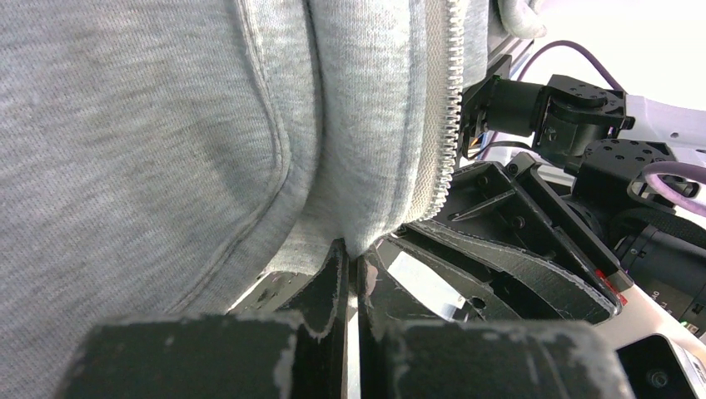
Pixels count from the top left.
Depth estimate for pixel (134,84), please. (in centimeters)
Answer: 10.6
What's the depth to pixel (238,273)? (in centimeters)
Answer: 15.2
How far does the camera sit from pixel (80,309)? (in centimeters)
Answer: 11.1
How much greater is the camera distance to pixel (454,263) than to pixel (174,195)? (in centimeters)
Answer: 6.0
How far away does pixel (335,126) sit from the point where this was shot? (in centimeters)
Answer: 13.3
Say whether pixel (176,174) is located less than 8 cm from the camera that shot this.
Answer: No.
